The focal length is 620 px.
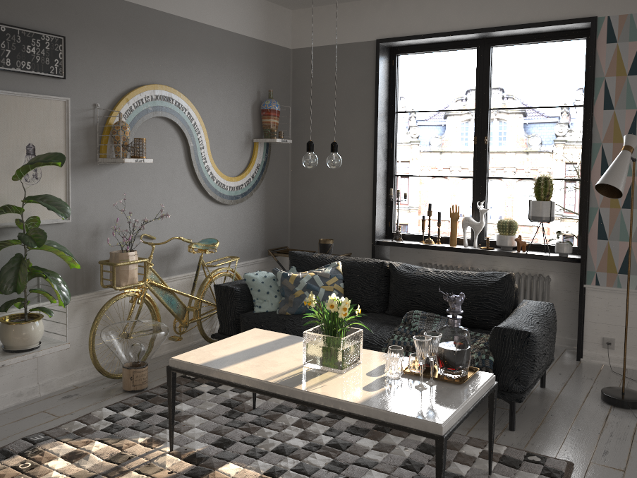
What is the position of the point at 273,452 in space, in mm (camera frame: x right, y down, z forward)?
(-231, 1089, 3251)

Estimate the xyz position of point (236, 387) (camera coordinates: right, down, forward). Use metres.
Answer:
(-0.38, 0.69, 2.94)

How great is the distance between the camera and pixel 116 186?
14.3 ft

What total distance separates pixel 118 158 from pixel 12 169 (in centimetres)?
67

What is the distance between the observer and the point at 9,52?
3.58 m

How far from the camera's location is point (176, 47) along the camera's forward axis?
4.75 m

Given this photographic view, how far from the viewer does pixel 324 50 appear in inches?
232

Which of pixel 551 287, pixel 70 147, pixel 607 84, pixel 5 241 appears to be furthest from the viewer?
pixel 551 287

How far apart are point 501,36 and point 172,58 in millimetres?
2726

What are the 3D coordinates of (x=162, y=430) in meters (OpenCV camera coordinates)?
(-0.86, 1.05, 3.48)

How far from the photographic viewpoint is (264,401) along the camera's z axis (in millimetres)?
3926

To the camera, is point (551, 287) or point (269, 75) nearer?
point (551, 287)

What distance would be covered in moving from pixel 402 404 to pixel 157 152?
9.55 feet

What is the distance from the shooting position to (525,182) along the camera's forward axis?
115 feet

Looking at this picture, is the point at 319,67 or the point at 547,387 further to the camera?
the point at 319,67

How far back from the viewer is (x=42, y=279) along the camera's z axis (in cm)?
394

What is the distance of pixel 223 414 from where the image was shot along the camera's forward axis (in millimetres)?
3735

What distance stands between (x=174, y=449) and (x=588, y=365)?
3.20 metres

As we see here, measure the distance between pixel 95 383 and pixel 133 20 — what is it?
99.9 inches

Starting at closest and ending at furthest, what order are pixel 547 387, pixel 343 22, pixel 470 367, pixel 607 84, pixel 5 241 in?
pixel 470 367 → pixel 5 241 → pixel 547 387 → pixel 607 84 → pixel 343 22

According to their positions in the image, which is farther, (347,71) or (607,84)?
(347,71)

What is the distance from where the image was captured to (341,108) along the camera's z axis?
19.2ft

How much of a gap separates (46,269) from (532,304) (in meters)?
3.07
